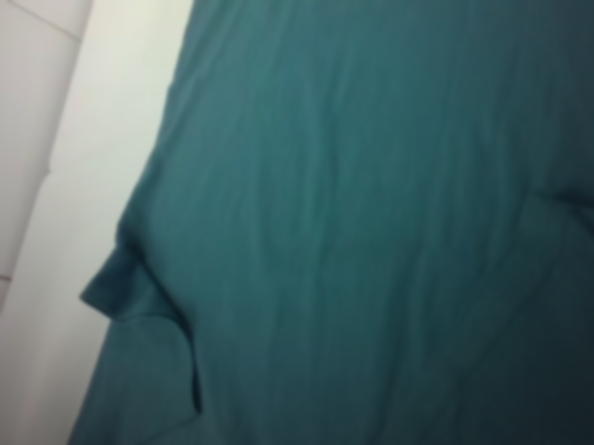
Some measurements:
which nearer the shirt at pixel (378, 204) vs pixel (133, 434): the shirt at pixel (378, 204)
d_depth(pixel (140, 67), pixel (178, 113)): 4.8 inches
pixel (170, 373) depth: 18.3 inches
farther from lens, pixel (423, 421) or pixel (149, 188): pixel (149, 188)
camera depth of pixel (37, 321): 27.6 inches
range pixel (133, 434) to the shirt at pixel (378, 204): 10.8 inches
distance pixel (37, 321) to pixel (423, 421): 21.5 inches
